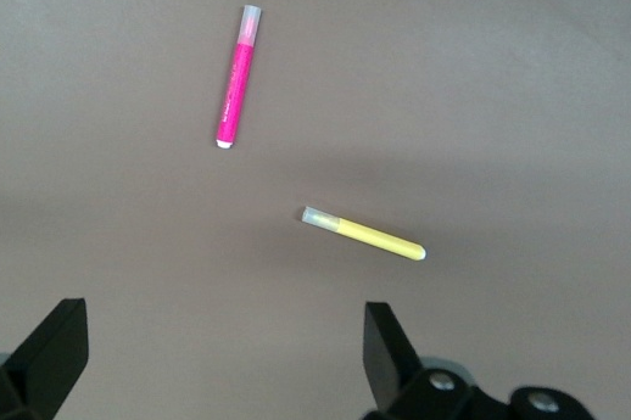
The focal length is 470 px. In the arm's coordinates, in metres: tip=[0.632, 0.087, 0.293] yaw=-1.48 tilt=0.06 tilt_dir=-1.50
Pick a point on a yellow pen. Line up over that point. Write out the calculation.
Yellow pen: pixel (317, 218)
Spot straight below the gripper: (228, 167)
Gap right in the picture ≈ 0.087 m
Gap up in the picture ≈ -0.053 m
Picture right, in the arm's axes = (cos(yaw), sin(yaw)) = (cos(-1.48), sin(-1.48)) = (0.091, -0.996)
Picture up, in the arm's axes = (-sin(yaw), cos(yaw)) = (0.996, 0.091)
Move = gap right * picture right + gap up * picture up = 0.087 * (0.091, -0.996) + (-0.053) * (0.996, 0.091) = (-0.045, -0.091) m
Goal = tip + move = (0.632, 0.087) + (-0.045, -0.091) = (0.587, -0.004) m
Length of the move = sqrt((-0.045)^2 + (-0.091)^2) = 0.102 m
Lined up before the move (within 0.02 m)? 0.102 >= 0.02, so no
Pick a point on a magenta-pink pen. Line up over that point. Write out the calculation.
Magenta-pink pen: pixel (244, 48)
Spot straight below the gripper: (228, 167)
Gap right in the picture ≈ 0.016 m
Gap up in the picture ≈ 0.114 m
Picture right, in the arm's axes = (cos(yaw), sin(yaw)) = (cos(-1.48), sin(-1.48)) = (0.091, -0.996)
Picture up, in the arm's axes = (-sin(yaw), cos(yaw)) = (0.996, 0.091)
Move = gap right * picture right + gap up * picture up = 0.016 * (0.091, -0.996) + 0.114 * (0.996, 0.091) = (0.115, -0.006) m
Goal = tip + move = (0.632, 0.087) + (0.115, -0.006) = (0.747, 0.081) m
Length of the move = sqrt(0.115^2 + (-0.006)^2) = 0.115 m
Lined up before the move (within 0.02 m)? 0.115 >= 0.02, so no
